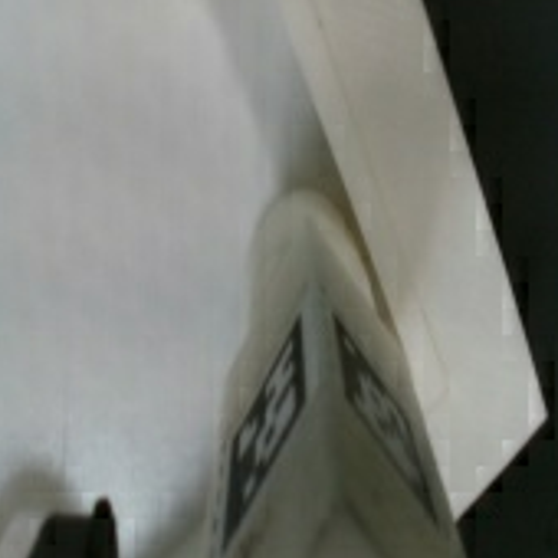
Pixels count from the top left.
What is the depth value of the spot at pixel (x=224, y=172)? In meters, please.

0.146

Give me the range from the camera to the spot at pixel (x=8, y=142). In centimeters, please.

14.3

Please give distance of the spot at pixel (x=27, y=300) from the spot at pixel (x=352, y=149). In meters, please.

0.096

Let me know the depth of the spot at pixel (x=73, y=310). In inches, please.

6.0

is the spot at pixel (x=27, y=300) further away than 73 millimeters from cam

Yep

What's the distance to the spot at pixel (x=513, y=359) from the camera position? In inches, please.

5.2

